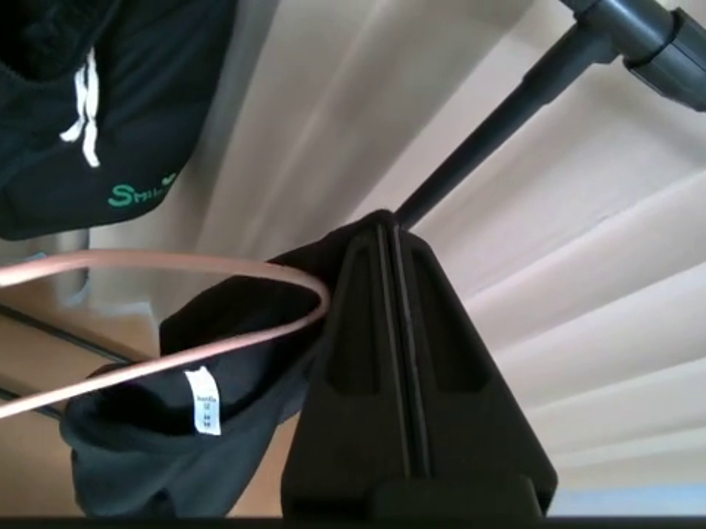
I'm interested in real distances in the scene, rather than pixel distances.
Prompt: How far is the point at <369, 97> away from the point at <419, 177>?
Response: Around 12 centimetres, point to point.

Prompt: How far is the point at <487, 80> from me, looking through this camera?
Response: 48 centimetres or so.

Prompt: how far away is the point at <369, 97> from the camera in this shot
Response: Its depth is about 59 centimetres.

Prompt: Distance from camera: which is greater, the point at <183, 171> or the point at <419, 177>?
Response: Probably the point at <183, 171>.

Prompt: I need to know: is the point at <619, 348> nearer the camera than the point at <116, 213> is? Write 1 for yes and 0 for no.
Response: 0

